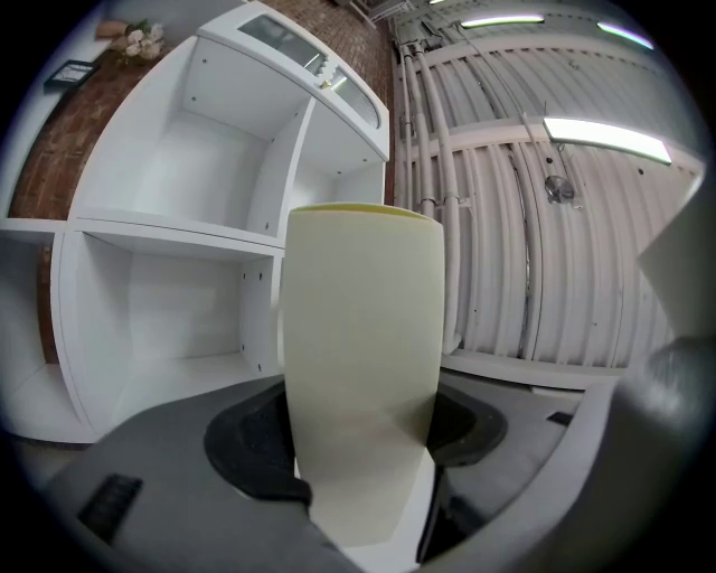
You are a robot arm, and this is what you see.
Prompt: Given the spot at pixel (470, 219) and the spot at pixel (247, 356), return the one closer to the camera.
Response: The spot at pixel (247, 356)

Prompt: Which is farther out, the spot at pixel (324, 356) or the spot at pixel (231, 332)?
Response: The spot at pixel (231, 332)

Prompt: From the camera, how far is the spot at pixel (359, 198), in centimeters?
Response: 58.5 centimetres

